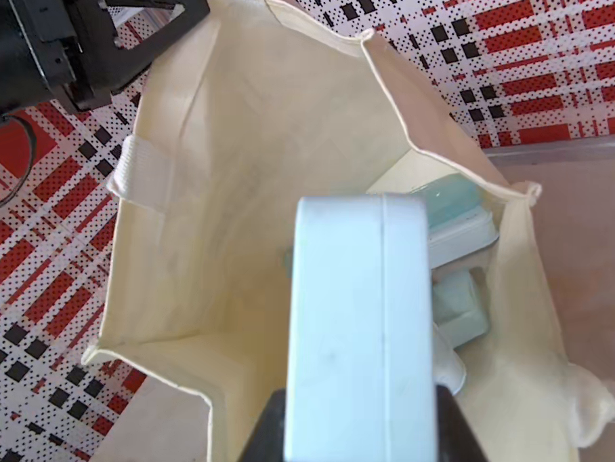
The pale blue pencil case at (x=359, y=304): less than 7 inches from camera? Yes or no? yes
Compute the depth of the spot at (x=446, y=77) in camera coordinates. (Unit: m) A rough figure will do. 0.60 metres
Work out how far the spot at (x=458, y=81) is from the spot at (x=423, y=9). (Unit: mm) 111 millimetres
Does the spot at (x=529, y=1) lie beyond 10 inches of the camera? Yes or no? yes
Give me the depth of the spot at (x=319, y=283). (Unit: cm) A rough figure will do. 9 centimetres
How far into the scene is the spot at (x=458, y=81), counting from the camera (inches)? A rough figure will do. 24 inches
